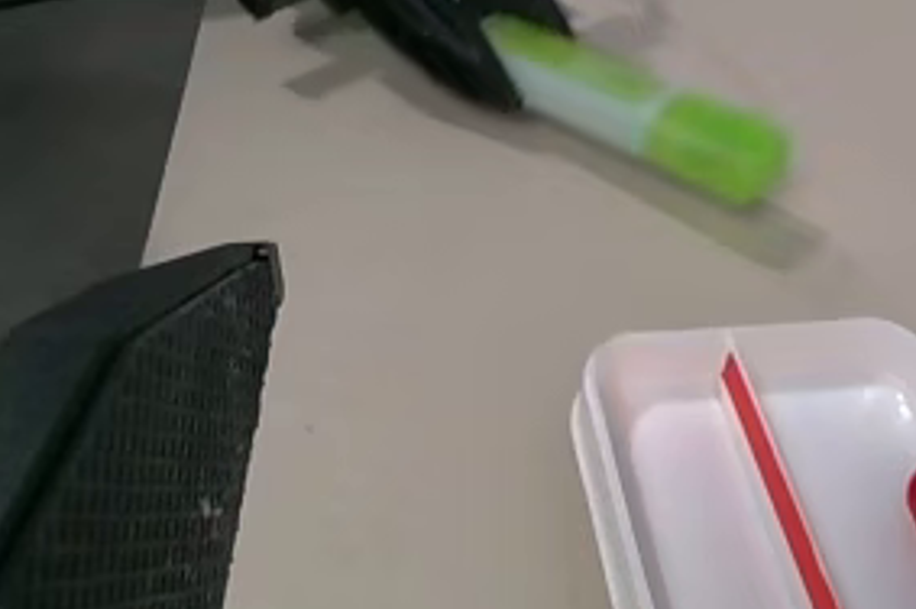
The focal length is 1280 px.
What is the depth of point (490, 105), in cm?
41.5
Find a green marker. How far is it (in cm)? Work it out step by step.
Pixel: (713, 144)
Edges: (499, 59), (781, 174)
Size in the image = √((781 - 499)² + (174 - 59)²) = 305 px
Real size ≈ 9.8 cm
Depth = focal length × real size / size in the image = 1280 × 9.8 / 305 = 41.1 cm
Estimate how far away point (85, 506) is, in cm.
6.6
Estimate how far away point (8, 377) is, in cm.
7.1
